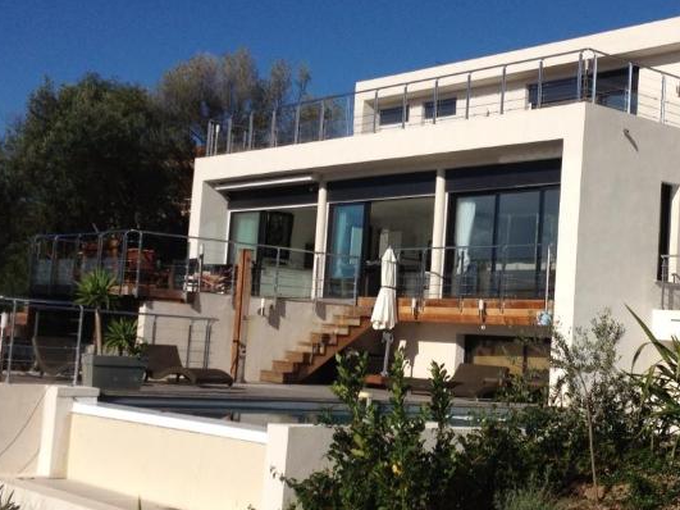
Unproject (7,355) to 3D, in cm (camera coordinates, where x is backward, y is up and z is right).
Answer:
(-1491, -126, -416)

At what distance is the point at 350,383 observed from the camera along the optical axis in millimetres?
10164

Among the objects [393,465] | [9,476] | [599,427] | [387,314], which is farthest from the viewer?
[387,314]

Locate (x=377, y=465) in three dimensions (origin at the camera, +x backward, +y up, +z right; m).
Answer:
(-9.74, -1.77, 0.32)

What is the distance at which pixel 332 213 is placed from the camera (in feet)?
82.0

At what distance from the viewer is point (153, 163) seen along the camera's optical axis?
132 ft

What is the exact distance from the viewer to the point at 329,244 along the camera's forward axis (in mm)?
24899

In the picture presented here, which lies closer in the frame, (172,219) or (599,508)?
(599,508)

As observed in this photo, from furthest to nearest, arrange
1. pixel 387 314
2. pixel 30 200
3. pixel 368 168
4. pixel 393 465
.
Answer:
pixel 30 200
pixel 368 168
pixel 387 314
pixel 393 465

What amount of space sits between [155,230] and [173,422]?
28.7 meters

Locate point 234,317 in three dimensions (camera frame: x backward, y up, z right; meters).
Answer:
(-22.43, -1.19, -2.00)

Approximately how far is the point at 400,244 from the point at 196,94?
21212 mm

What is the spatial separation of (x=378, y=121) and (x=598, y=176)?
1135 cm

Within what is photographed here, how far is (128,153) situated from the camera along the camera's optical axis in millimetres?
39659

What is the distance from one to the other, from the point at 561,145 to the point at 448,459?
10.1 m

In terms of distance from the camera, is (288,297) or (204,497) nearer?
(204,497)

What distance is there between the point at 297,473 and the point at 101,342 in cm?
968

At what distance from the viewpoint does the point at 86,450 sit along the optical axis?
1416cm

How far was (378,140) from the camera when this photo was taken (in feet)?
74.7

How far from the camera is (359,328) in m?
22.3

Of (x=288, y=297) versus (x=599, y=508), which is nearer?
(x=599, y=508)

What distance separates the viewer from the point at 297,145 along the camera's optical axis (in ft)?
82.0

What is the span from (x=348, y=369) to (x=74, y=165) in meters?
29.7
